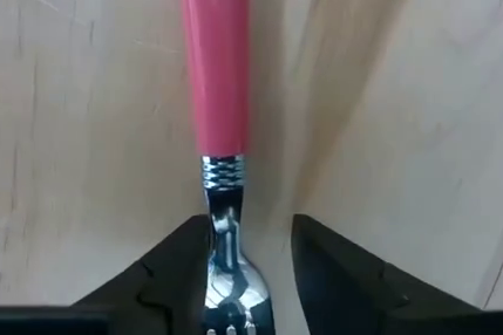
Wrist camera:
| planar fingertip move to the pink handle at pixel x=216, y=47 | Left by 1.1cm and up by 5.2cm |
